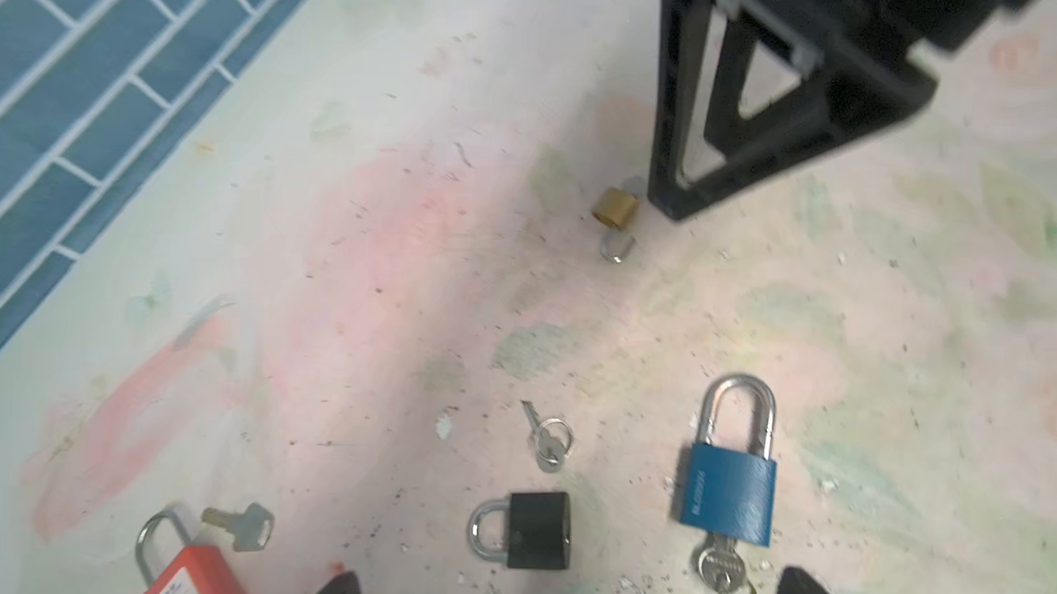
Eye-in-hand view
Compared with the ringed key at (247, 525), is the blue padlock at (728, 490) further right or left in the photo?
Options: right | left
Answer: right
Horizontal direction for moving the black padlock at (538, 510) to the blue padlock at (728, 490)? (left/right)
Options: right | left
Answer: right
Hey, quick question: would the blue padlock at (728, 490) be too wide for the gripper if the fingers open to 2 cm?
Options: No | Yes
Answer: Yes
